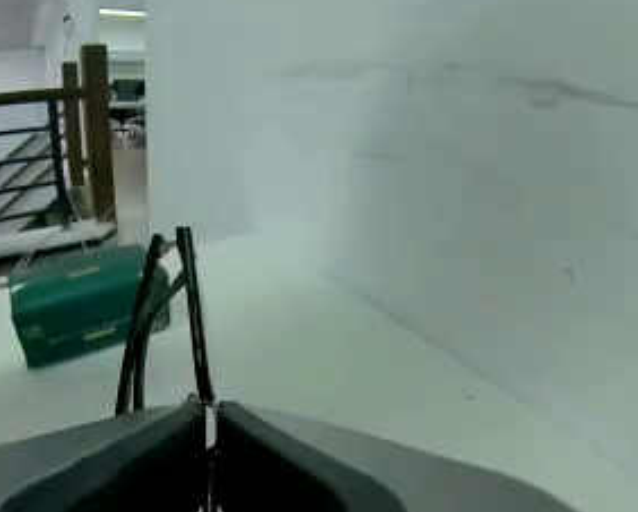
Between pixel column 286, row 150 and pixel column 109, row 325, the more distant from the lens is pixel column 286, row 150.
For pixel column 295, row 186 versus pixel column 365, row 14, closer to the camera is pixel column 365, row 14.
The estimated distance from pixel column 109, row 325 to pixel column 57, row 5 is 4724 millimetres.
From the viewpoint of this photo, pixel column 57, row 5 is 2630 millimetres away.
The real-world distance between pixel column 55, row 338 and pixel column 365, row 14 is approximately 496 millimetres.
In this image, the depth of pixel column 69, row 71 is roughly 2075 millimetres.
